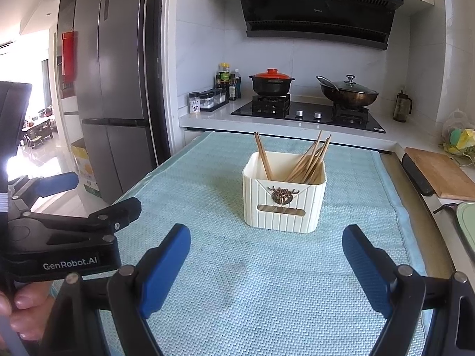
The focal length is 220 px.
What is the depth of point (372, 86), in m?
1.236
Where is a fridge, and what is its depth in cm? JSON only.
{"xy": [113, 106], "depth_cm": 103.5}
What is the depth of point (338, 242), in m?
0.422
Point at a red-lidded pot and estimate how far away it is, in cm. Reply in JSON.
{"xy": [271, 83], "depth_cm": 107.8}
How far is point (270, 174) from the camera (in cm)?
49.6
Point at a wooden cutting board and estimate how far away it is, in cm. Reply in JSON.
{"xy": [447, 179], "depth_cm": 48.7}
